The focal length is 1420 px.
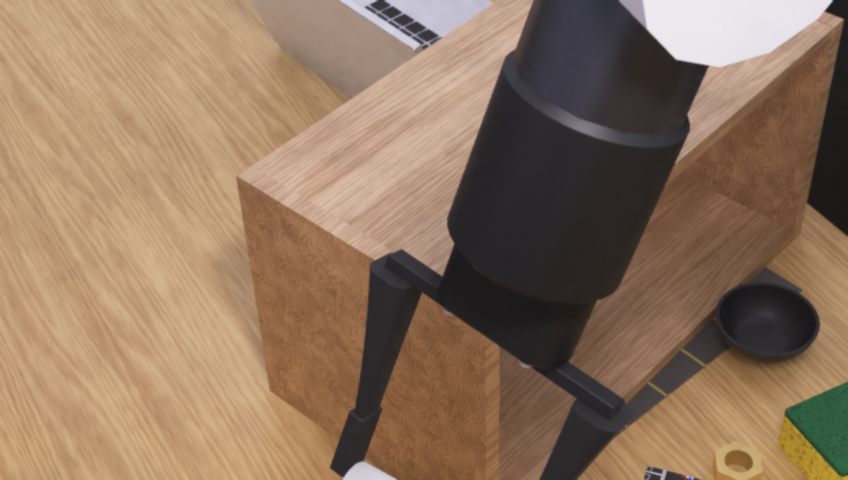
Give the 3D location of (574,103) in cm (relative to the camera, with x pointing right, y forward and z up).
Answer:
(4.5, 42.8, 4.1)

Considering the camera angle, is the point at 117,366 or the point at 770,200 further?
the point at 770,200

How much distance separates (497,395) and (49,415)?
1.277 ft

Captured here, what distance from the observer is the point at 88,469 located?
1.053m

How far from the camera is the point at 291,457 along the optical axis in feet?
3.463

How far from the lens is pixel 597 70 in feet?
1.379

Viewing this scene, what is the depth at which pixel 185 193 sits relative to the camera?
128.2 cm

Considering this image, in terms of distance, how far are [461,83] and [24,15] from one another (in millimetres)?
670

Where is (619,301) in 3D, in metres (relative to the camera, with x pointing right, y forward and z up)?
(0.158, 1.146, -0.050)

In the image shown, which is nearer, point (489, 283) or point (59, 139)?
point (489, 283)

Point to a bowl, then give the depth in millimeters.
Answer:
[767, 322], 1134 millimeters

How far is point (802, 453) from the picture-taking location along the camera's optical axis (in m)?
1.019

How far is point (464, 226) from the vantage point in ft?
1.528

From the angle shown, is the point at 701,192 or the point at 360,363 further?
the point at 701,192

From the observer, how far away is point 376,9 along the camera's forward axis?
1.469 m

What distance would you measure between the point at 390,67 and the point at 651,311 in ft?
0.985

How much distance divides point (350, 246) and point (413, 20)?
23.49 inches

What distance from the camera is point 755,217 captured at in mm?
1215
